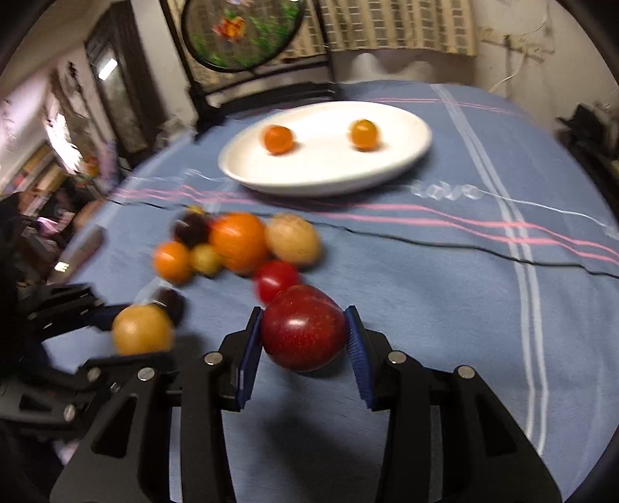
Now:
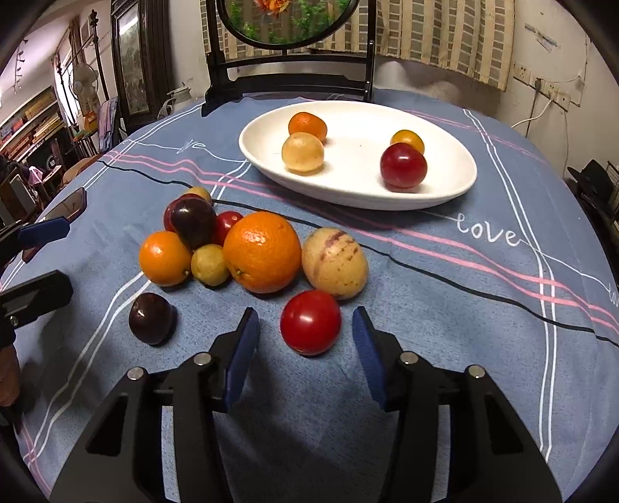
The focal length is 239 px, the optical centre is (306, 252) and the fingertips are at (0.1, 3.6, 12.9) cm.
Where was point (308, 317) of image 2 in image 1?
[269, 279]
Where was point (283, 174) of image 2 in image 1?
[258, 182]
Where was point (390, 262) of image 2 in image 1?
[347, 232]
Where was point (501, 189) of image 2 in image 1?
[464, 150]
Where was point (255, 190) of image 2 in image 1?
[241, 199]
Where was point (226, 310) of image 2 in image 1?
[223, 292]
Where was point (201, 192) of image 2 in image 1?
[197, 208]
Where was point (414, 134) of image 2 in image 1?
[365, 121]
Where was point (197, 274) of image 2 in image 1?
[198, 269]
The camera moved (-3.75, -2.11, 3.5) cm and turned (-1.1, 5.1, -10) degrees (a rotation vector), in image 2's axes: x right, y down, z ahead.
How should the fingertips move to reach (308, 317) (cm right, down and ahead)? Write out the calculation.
Same point in image 1: (269, 279)
Lens distortion: small
Corrected for the turn = (269, 279) rotated by (1.1, -5.1, 10) degrees = (243, 266)
Shift in x = 243 - 308 = -65 px
Pixels from centre = 243 - 306 = -63 px
Depth = (focal length · move right - pixels from centre · move ahead) / shift = (239 · (-3.75) - (-63) · 3.5) / (-65) = (-896.25 - (-220.5)) / (-65) = -675.75 / (-65) = 10.4 cm
Right of the camera = (x - centre x) · depth / focal length = (308 - 306) · 10.4 / 239 = 0.1 cm
Down from the camera = (y - centre y) · depth / focal length = (317 - 252) · 10.4 / 239 = 2.8 cm
From the fingertips = (right, down, depth) - fingertips = (0.1, 2.8, 10.4) - (0.1, 3.6, 12.9) = (0.0, -0.8, -2.5) cm
Between the fingers? maybe
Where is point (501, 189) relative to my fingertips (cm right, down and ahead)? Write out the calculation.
Same point in image 1: (464, 150)
Lens distortion: too large to triangulate
Depth by eye ≈ 20.0 cm
Right of the camera ≈ 22.6 cm
Down from the camera ≈ -7.4 cm
From the fingertips = (right, down, depth) - fingertips = (22.6, -7.4, 20.0) - (0.1, 3.6, 12.9) = (22.5, -11.0, 7.1) cm
Between the fingers? no
